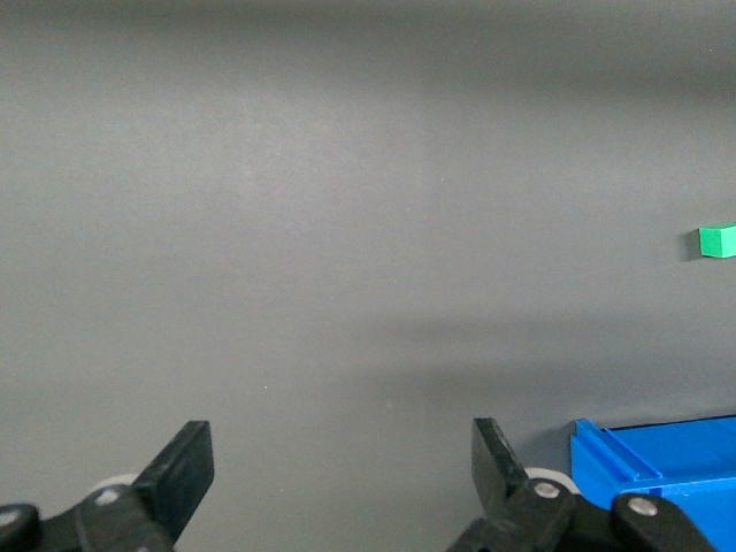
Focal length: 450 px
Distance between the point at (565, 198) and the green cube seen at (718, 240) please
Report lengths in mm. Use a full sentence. distance from the point at (565, 198) to the green cube seen at (718, 240) is roughly 193 mm
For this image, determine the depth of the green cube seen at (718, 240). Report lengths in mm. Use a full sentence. From where the picture was taken, the green cube seen at (718, 240) is about 540 mm away.
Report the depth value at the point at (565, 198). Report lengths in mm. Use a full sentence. The point at (565, 198) lies at roughly 547 mm from the camera.
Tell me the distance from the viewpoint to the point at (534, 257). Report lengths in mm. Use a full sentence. From the viewpoint of this photo, the point at (534, 257) is 556 mm away.
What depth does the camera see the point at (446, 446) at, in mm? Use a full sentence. The picture puts the point at (446, 446) at a depth of 586 mm.
